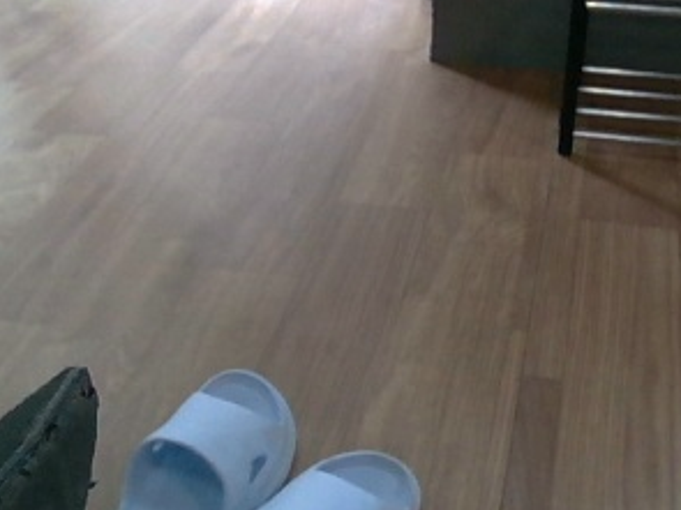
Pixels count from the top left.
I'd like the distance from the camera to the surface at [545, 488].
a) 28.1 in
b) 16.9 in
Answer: a
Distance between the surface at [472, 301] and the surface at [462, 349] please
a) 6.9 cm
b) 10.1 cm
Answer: a
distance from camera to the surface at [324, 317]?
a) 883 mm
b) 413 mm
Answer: a
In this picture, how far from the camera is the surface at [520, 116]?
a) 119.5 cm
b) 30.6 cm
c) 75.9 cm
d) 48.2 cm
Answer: a
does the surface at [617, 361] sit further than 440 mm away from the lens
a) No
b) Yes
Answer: b
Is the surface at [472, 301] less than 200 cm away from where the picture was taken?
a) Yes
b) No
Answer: a
